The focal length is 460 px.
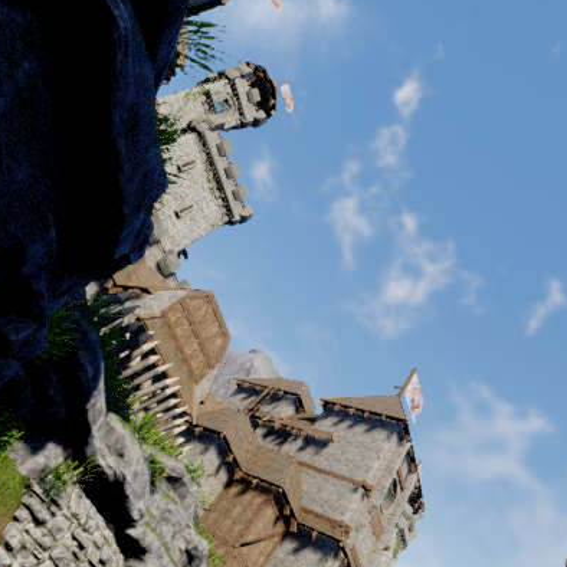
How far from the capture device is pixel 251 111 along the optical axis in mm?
57473

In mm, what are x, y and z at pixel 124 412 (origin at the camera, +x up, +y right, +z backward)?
(-3581, -4304, -13182)

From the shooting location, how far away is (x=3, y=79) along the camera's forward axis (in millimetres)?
3419

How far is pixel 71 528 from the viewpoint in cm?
1024

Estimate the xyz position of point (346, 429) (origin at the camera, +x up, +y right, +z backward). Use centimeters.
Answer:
(-1018, 450, -3146)

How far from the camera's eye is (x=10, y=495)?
365 inches

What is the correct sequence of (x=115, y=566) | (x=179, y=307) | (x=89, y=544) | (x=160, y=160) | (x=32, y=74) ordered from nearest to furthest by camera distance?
(x=32, y=74) < (x=160, y=160) < (x=89, y=544) < (x=115, y=566) < (x=179, y=307)

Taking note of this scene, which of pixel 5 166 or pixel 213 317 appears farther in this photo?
pixel 213 317

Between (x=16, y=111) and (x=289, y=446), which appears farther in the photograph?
(x=289, y=446)

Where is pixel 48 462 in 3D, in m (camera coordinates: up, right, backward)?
(-3.70, -4.76, -9.94)

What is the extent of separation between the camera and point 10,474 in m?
9.35

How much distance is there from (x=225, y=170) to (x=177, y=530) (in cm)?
4231

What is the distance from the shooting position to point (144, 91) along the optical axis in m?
4.28

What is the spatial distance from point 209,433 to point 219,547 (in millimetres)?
5753

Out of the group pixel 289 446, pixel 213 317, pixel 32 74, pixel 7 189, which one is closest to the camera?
pixel 32 74

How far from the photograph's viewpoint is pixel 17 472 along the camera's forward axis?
9.51 metres

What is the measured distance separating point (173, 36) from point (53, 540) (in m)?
10.0

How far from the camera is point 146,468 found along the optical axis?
39.4 feet

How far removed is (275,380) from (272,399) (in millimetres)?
3426

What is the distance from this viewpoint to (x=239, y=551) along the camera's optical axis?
74.9ft

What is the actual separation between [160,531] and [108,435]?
12.4 ft

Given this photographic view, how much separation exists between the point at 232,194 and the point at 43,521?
45.0m

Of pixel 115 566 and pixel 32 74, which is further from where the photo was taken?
pixel 115 566
